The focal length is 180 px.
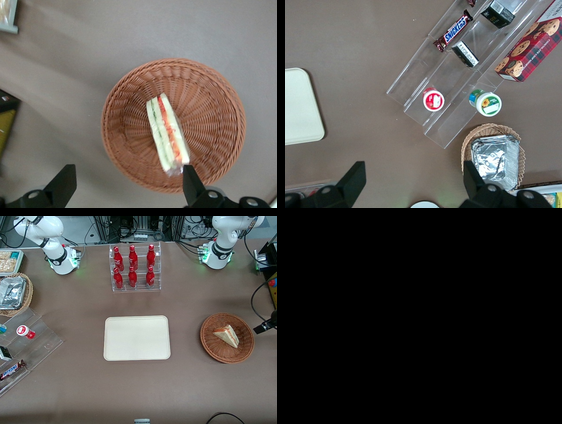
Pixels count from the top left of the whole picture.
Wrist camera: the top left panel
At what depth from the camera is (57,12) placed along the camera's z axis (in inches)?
16.20

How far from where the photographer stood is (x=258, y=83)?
1.250ft

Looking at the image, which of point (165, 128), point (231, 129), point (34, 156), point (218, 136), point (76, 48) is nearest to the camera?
point (165, 128)

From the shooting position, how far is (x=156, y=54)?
0.399 meters

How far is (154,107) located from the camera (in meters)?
0.370

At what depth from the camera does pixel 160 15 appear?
38.3cm

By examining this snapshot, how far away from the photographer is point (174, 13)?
0.378m

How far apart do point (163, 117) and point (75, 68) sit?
23.8 centimetres

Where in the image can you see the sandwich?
(167, 134)

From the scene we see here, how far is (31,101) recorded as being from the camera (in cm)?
46.5

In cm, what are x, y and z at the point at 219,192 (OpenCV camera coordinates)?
(4.7, 5.2, 10.3)

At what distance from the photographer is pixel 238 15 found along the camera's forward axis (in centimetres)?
36.2

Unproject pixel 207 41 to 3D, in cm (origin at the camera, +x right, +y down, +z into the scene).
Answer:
(14.4, -13.1, 37.9)

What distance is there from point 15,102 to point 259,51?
22.32 inches

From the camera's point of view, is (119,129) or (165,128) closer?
(165,128)

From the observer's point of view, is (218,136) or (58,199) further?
(218,136)

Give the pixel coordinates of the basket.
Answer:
[120, 149]

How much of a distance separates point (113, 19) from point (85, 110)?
8.53 inches

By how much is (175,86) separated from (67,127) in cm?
28.9
